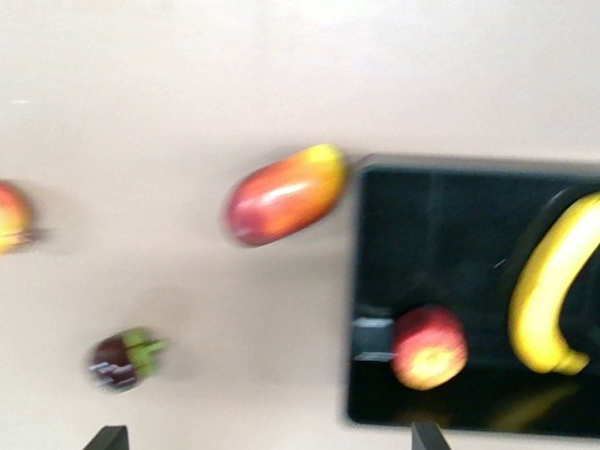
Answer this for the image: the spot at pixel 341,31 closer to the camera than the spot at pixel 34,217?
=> Yes.
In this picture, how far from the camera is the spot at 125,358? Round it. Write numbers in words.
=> Forty-nine centimetres.
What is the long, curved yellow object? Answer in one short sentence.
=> It is a banana.
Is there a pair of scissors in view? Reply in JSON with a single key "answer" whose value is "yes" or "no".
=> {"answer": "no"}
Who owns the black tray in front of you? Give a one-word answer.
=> Unknown
